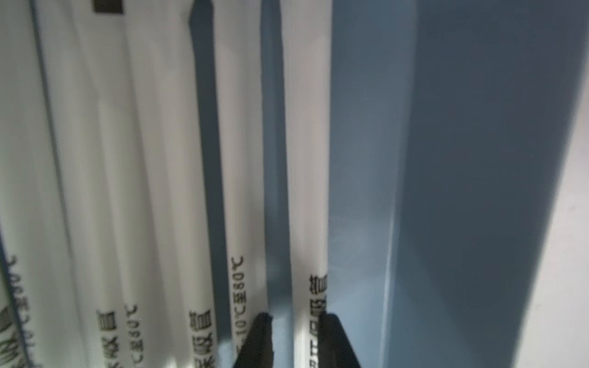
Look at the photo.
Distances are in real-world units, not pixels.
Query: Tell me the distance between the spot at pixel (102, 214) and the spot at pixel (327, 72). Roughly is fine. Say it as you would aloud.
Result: sixty-four millimetres
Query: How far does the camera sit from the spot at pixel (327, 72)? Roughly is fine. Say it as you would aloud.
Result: seventy-six millimetres
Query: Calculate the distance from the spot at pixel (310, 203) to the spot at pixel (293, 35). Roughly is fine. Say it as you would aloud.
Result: forty-one millimetres
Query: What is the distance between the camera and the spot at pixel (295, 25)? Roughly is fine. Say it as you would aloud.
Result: seventy-one millimetres
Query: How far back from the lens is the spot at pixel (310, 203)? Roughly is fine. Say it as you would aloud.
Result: eighty-seven millimetres
